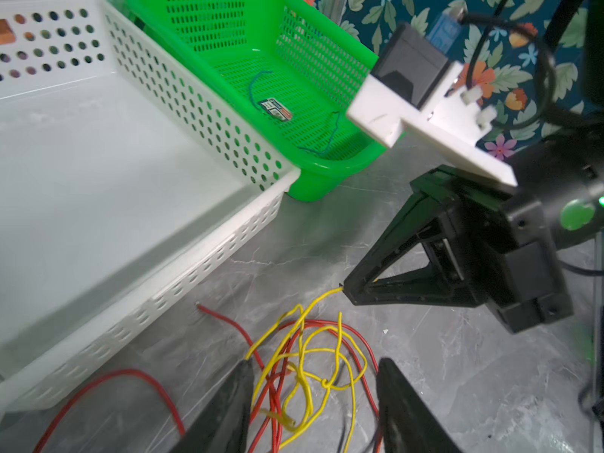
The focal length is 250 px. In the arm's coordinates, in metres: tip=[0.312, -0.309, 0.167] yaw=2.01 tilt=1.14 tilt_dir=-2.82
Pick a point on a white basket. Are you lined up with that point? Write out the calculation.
White basket: at (127, 181)
Going straight down, the gripper lands at: (274, 407)
Error right in the image ≈ -0.183 m
Error up in the image ≈ 0.190 m
Image right, in the arm's axes = (cos(yaw), sin(yaw)) = (cos(2.01), sin(2.01)) = (-0.425, 0.905)
Image up, in the arm's axes = (-sin(yaw), cos(yaw)) = (-0.905, -0.425)
Move = error right × image right + error up × image up = -0.183 × (-0.425, 0.905) + 0.190 × (-0.905, -0.425) = (-0.094, -0.246) m
Target = tip + move = (0.312, -0.309) + (-0.094, -0.246) = (0.218, -0.555) m
Length of the move = √((-0.094)² + (-0.246)²) = 0.263 m
Lined up (within 0.02 m)? 0.263 ≥ 0.02, so no
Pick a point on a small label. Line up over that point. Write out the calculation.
Small label: at (270, 104)
Going straight down, the gripper lands at: (274, 407)
Error right in the image ≈ -0.050 m
Error up in the image ≈ 0.389 m
Image right, in the arm's axes = (cos(yaw), sin(yaw)) = (cos(2.01), sin(2.01)) = (-0.425, 0.905)
Image up, in the arm's axes = (-sin(yaw), cos(yaw)) = (-0.905, -0.425)
Move = error right × image right + error up × image up = -0.050 × (-0.425, 0.905) + 0.389 × (-0.905, -0.425) = (-0.331, -0.211) m
Target = tip + move = (0.312, -0.309) + (-0.331, -0.211) = (-0.019, -0.520) m
Length of the move = √((-0.331)² + (-0.211)²) = 0.393 m
Lined up before moving (within 0.02 m)? 0.393 ≥ 0.02, so no
